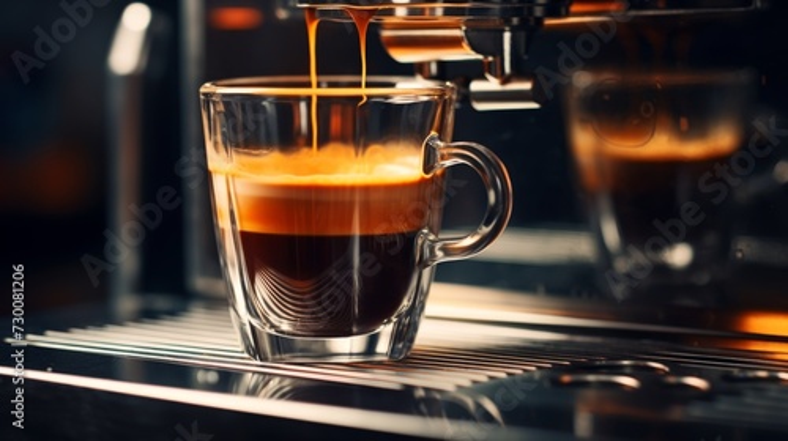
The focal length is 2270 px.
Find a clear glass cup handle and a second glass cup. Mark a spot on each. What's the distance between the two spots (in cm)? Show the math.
Clear glass cup handle: pixel (494, 197), depth ~ 58.5 cm
Second glass cup: pixel (336, 210), depth ~ 56.9 cm
Difference in the image plane ~ 4.0 cm
Depth difference = 58.5 - 56.9 = 1.6 cm
Straight-line distance = sqrt(difference in the image plane**2 + depth difference**2) = sqrt(4.0**2 + 1.6**2) = 4.3 cm
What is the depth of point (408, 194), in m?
0.578
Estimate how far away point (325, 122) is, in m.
0.570
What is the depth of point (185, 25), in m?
0.713
